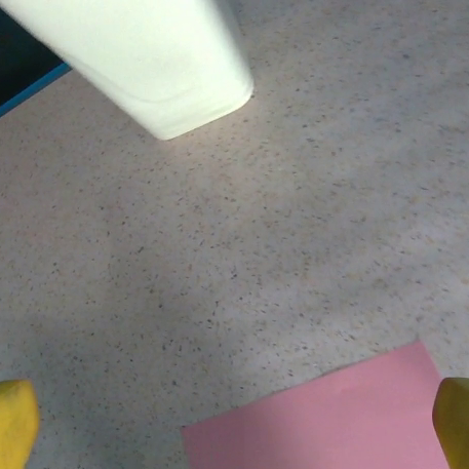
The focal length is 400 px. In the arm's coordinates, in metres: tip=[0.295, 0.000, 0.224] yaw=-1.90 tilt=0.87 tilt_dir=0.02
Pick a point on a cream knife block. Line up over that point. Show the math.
Cream knife block: pixel (145, 51)
Spot straight below the gripper: (352, 394)
Gap right in the image ≈ -0.109 m
Gap up in the image ≈ 0.246 m
Image right, in the arm's axes = (cos(yaw), sin(yaw)) = (cos(-1.90), sin(-1.90)) = (-0.323, -0.946)
Image up, in the arm's axes = (-sin(yaw), cos(yaw)) = (0.946, -0.323)
Move = gap right * image right + gap up * image up = -0.109 * (-0.323, -0.946) + 0.246 * (0.946, -0.323) = (0.268, 0.024) m
New position = tip + move = (0.295, 0.000) + (0.268, 0.024) = (0.563, 0.024) m
Distance to move = sqrt(0.268^2 + 0.024^2) = 0.269 m
Lined up before the move (within 0.02 m)? 0.269 >= 0.02, so no
